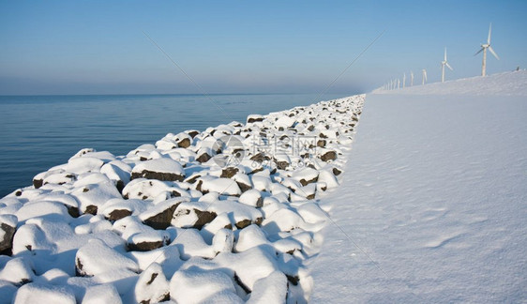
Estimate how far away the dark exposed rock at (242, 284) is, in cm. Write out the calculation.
Endpoints: (233, 274), (249, 293)
Actual size ≈ 21.7 cm
Size in pixels = √((249 - 233)² + (293 - 274)²) = 25 px
Focal length ≈ 290 px
Distance = focal length × actual size / size in pixels = 290 × 21.7 / 25 = 251.7 cm
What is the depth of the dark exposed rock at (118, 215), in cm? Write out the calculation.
Endpoints: (108, 219), (131, 211)
Actual size ≈ 32.4 cm
Size in pixels = √((131 - 108)² + (219 - 211)²) = 24 px
Distance = focal length × actual size / size in pixels = 290 × 32.4 / 24 = 391.5 cm
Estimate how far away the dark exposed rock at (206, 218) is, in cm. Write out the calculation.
Endpoints: (196, 215), (217, 215)
Actual size ≈ 25.9 cm
Size in pixels = 217 - 196 = 21 px
Distance = focal length × actual size / size in pixels = 290 × 25.9 / 21 = 357.7 cm
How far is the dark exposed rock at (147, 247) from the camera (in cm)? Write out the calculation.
Endpoints: (126, 247), (163, 245)
Actual size ≈ 39.9 cm
Size in pixels = √((163 - 126)² + (247 - 245)²) = 37 px
Distance = focal length × actual size / size in pixels = 290 × 39.9 / 37 = 312.7 cm
